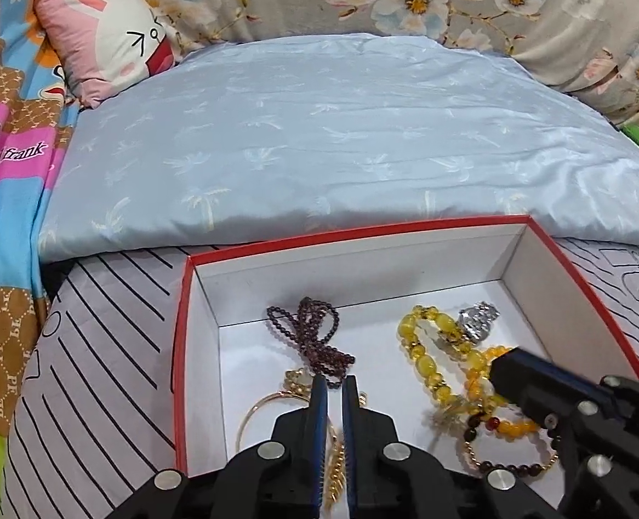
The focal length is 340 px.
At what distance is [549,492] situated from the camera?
4.81 inches

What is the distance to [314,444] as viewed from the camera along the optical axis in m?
0.077

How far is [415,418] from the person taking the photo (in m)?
0.167

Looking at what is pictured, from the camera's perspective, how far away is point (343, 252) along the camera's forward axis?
19.4 cm

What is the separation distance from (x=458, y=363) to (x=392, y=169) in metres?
0.183

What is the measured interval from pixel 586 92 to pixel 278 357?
48.33 inches

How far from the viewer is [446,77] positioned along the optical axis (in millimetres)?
613

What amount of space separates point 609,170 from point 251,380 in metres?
0.572

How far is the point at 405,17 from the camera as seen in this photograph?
76.5cm

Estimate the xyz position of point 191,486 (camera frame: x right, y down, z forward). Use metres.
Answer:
(-0.031, 0.053, 0.062)

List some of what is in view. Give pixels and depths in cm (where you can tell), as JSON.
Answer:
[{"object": "light blue quilt", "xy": [361, 133], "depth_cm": 35.3}, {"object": "silver watch", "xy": [478, 319], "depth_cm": 19.9}, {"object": "pink rabbit pillow", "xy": [113, 40]}, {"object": "dark bead bracelet", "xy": [508, 464]}, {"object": "dark maroon bead string", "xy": [313, 334]}, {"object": "red-rimmed white box", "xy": [202, 357], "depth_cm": 16.2}]

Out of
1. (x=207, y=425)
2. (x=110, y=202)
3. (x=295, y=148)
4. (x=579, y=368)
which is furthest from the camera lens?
(x=295, y=148)

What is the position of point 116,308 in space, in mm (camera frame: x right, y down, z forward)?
(-158, 33, 226)

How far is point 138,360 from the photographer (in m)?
0.194

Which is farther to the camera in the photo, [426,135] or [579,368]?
[426,135]

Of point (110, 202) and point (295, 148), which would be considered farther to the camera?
point (295, 148)

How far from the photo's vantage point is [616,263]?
26.0 centimetres

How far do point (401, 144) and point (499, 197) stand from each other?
0.120 m
